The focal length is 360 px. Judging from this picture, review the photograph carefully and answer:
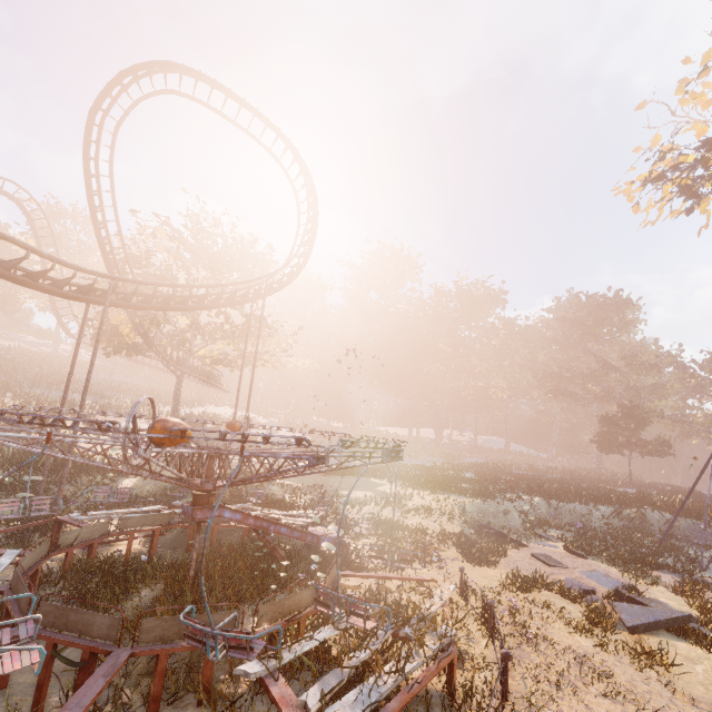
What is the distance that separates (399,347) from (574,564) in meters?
53.4

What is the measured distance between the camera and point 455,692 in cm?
578

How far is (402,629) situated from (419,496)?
15.7 m

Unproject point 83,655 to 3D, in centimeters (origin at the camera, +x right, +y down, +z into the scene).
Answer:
(-410, 452, 536)

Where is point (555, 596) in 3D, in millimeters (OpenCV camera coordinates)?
(5859, 7067, 10445)

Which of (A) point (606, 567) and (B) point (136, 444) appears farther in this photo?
(A) point (606, 567)

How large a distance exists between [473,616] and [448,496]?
1271 centimetres

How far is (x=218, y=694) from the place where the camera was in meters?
5.62

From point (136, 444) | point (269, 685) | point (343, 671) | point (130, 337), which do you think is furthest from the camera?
point (130, 337)

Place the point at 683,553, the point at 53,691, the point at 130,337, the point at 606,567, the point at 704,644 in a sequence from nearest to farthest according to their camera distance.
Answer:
1. the point at 53,691
2. the point at 704,644
3. the point at 606,567
4. the point at 683,553
5. the point at 130,337

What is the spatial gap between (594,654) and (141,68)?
30.1 m

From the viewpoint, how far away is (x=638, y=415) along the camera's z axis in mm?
38500

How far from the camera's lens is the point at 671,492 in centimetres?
3338

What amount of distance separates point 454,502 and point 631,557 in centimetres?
801

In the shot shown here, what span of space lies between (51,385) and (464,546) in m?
45.0

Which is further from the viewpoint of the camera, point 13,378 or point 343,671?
point 13,378

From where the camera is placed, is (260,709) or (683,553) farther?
(683,553)

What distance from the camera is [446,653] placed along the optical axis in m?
6.02

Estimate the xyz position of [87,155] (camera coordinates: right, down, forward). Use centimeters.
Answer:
(-1498, -1119, 1984)

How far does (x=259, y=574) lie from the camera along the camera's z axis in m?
9.55

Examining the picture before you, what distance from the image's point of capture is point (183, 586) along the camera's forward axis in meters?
8.53

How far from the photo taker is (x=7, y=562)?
7.73 m

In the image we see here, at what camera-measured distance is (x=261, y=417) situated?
56.2 m
